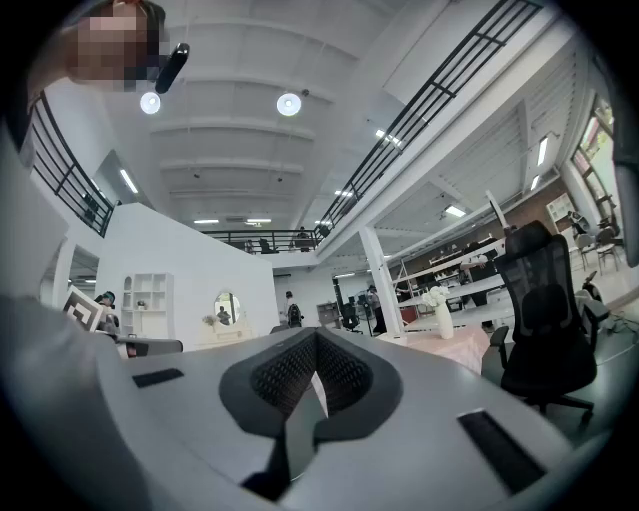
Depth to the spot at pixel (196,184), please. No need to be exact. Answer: 4.81 m
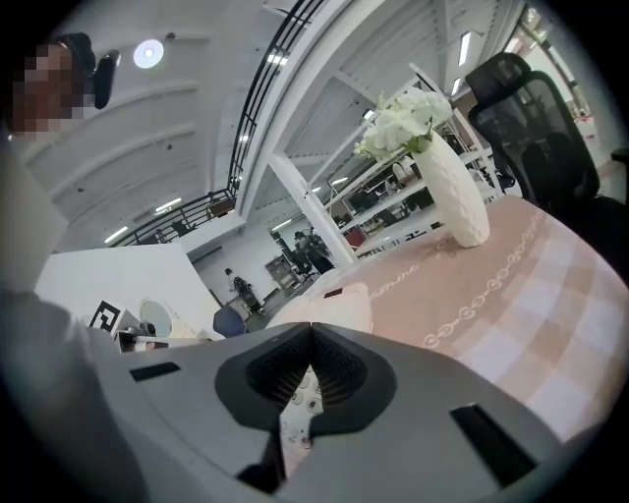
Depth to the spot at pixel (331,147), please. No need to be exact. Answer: 3.41 m
